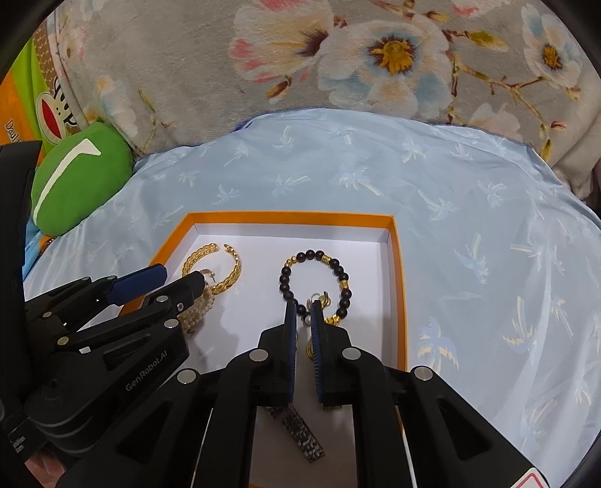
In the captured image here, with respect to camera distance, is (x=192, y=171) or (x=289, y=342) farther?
(x=192, y=171)

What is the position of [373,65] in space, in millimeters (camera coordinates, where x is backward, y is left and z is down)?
(-254, -108, -282)

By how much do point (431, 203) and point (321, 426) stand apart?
0.773ft

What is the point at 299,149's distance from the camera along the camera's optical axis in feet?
0.992

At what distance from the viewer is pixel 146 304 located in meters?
0.102

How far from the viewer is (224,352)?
0.494 ft

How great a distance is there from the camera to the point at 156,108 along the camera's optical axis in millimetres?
349

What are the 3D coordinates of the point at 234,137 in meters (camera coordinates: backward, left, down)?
(-0.373, 0.123, -0.210)

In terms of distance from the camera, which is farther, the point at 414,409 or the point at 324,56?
the point at 324,56

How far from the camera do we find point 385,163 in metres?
0.264

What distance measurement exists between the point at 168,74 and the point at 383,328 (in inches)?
20.32

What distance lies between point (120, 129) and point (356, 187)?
1.912 feet

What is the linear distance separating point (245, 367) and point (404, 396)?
0.055 meters

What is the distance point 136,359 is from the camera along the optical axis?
0.199 ft

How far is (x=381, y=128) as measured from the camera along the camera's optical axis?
0.290 m

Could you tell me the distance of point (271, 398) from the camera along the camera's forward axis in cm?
6.5
